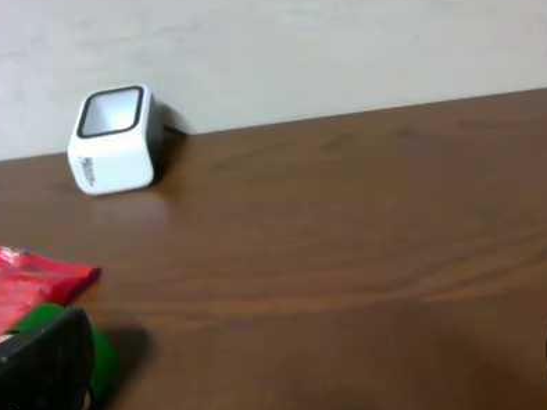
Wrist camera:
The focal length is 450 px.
Which direction and how far sideways to align the fingertips with the white cube scanner at x=114, y=149 (m)? Round it. Answer in a sentence. Answer: The lateral offset of the white cube scanner at x=114, y=149 from the gripper fingertips is 0.22m to the left.
how far till the fingertips are even with the white cube scanner at x=114, y=149
Measure in m. Round it. Answer in a sentence. Answer: The gripper's remaining advance to be level with the white cube scanner at x=114, y=149 is 0.38m.
In 3D, how far are the fingertips from the package at x=6, y=280 (m)? Round it. Answer in a sentence. Answer: Measured from the fingertips, the package at x=6, y=280 is 0.34m away.
